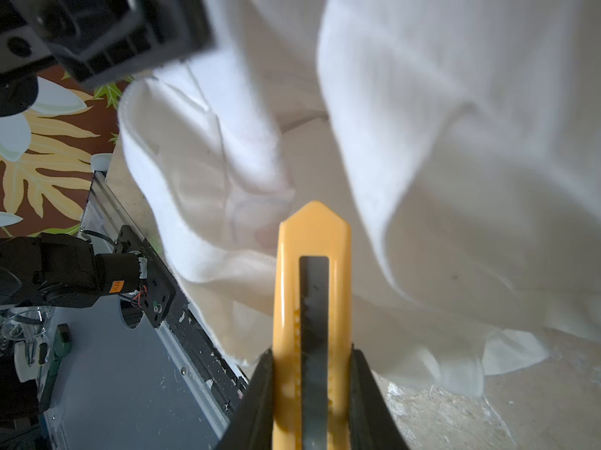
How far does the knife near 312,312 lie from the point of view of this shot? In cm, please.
8.2 centimetres.

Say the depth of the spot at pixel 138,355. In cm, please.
43.7 centimetres.

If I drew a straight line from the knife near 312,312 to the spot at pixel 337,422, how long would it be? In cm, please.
3.1 centimetres.

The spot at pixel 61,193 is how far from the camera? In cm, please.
56.9 centimetres.

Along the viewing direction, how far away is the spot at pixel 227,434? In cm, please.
6.1 centimetres.

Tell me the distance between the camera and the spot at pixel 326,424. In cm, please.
7.7 centimetres.

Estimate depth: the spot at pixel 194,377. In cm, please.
35.6 centimetres.

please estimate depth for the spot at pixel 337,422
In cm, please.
7.7 centimetres.

